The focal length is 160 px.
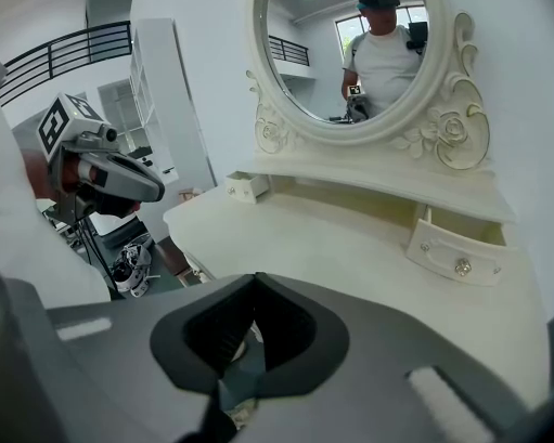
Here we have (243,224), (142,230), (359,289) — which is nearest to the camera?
(359,289)

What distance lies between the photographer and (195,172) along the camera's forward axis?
1140 mm

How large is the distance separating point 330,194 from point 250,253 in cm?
30.4

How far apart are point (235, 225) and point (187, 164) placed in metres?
0.94

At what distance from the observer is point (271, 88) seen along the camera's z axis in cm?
42.7

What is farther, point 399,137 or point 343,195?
point 343,195

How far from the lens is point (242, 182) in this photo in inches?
20.32

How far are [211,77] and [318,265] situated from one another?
39.14 inches

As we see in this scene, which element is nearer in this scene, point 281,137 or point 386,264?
point 386,264

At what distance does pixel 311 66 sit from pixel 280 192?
42.2cm

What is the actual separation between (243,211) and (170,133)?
0.94 m

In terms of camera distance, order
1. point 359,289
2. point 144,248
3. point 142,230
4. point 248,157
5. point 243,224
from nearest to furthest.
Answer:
point 359,289 → point 243,224 → point 248,157 → point 144,248 → point 142,230

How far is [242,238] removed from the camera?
1.333 feet

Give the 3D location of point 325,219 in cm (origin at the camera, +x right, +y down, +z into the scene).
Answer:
(12.2, -0.4, 40.9)

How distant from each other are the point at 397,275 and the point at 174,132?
1351mm

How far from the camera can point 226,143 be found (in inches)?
34.45

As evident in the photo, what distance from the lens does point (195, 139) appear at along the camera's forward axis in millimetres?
1045

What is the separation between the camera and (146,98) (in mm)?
807

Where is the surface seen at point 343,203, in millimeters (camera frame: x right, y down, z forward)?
(187, -49, 449)

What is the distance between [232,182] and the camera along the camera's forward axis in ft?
1.78

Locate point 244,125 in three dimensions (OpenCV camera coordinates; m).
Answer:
(-0.148, -0.459, 0.684)

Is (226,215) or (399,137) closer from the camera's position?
(399,137)

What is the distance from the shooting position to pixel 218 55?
1.672 ft
